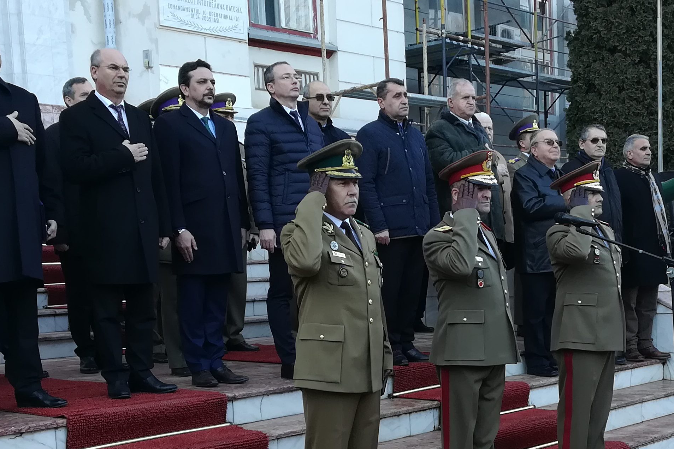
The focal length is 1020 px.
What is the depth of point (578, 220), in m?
4.387
